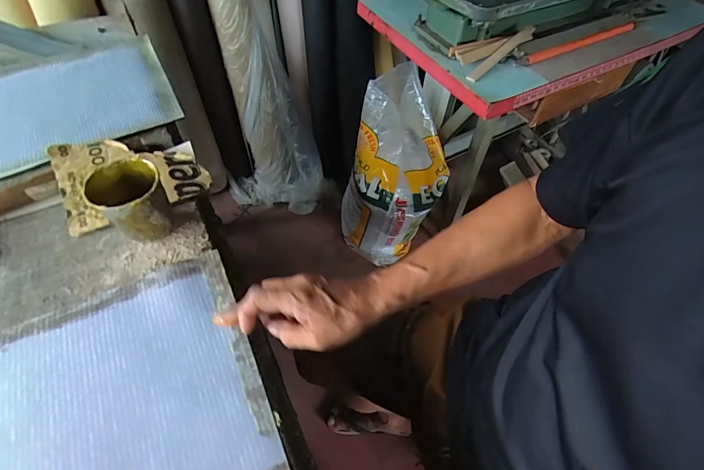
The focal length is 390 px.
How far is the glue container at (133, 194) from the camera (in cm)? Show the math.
Edge pixels: (83, 198), (167, 198)
Physical size: about 9.3 cm
Size in pixels = 167 - 83 = 84 px
Distance from the camera = focal length * physical size / size in pixels = 390 * 9.3 / 84 = 43.2 cm
